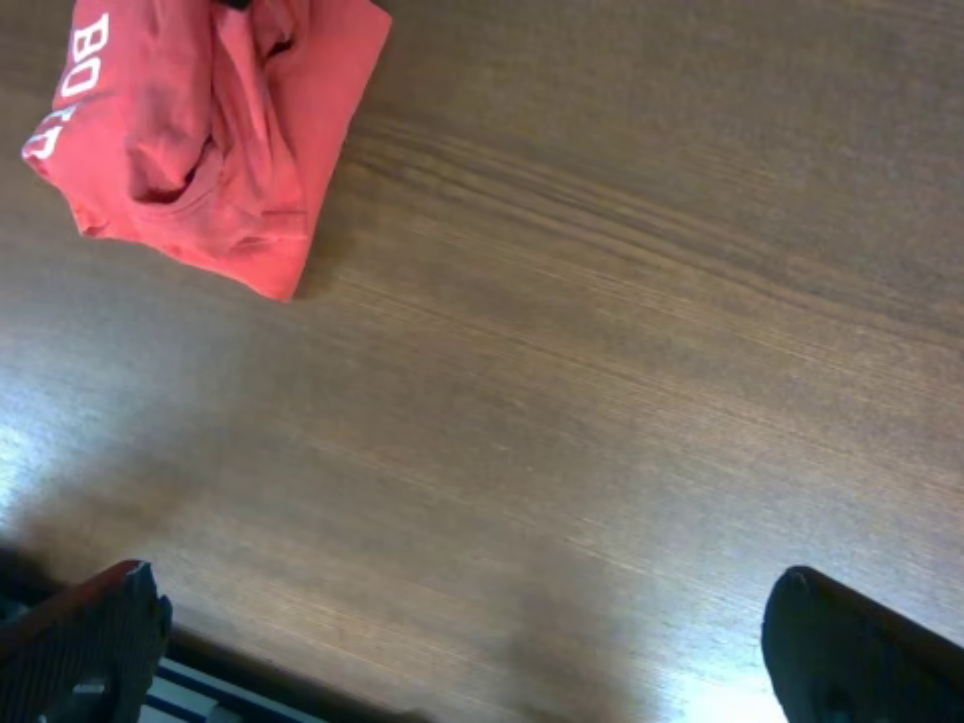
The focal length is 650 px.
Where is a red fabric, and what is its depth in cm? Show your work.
Pixel: (183, 143)
Edge pixels: (69, 60), (335, 156)
Span in the image = √((335 - 69)² + (156 - 60)²) = 283 px
True span ≈ 16.8 cm
Distance = focal length · true span / span in the image = 650 · 16.8 / 283 = 38.6 cm
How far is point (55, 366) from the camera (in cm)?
43.5
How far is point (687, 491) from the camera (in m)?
0.39
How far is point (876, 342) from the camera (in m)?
0.38
